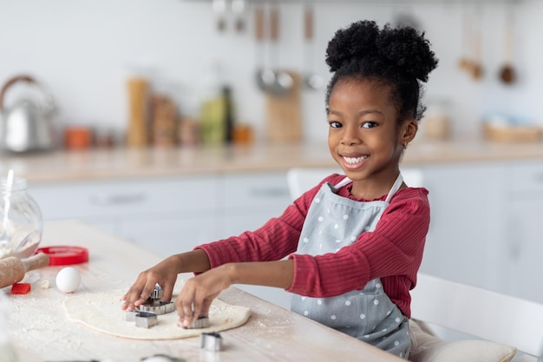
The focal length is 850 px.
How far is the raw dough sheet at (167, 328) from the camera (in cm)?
125.3
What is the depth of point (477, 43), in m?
4.086
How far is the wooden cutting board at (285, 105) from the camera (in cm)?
378.9
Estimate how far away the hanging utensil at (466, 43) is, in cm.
406.6
